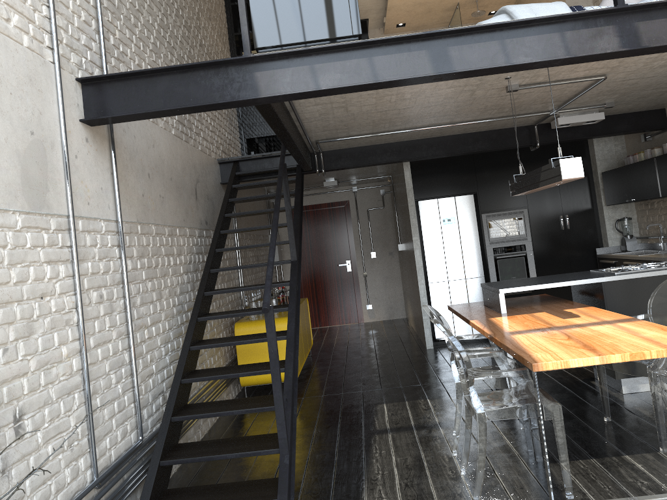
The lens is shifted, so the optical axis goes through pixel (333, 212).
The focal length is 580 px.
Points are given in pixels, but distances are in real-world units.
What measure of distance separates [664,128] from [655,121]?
116 millimetres

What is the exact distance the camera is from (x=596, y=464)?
10.8 feet

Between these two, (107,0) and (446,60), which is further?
(107,0)

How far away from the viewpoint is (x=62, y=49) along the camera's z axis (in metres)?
3.06

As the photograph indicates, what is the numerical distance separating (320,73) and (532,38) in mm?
1166

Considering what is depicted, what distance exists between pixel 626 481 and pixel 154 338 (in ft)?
9.64

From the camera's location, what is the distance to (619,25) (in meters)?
3.11

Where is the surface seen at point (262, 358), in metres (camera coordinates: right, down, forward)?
(-0.70, 1.44, 5.68)

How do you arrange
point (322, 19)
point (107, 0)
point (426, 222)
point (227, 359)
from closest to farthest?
1. point (322, 19)
2. point (107, 0)
3. point (227, 359)
4. point (426, 222)

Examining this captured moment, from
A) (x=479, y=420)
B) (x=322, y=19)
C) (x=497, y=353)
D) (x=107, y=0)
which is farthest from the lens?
(x=107, y=0)

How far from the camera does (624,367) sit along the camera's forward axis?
371 centimetres

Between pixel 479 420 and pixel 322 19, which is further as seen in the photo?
pixel 322 19

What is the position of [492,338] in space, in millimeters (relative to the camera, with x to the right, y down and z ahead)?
(1003, 796, 3629)

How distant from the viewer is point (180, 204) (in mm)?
4794

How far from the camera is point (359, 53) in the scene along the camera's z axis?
10.4 ft

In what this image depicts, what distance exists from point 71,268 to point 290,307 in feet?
5.35

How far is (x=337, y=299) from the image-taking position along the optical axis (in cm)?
1042

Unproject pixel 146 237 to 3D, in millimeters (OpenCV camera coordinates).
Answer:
(-1283, 170, 3962)

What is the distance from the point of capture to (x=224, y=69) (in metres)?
3.20

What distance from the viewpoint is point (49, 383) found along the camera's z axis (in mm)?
2554

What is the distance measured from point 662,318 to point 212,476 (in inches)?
126

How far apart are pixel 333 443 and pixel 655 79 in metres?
3.91
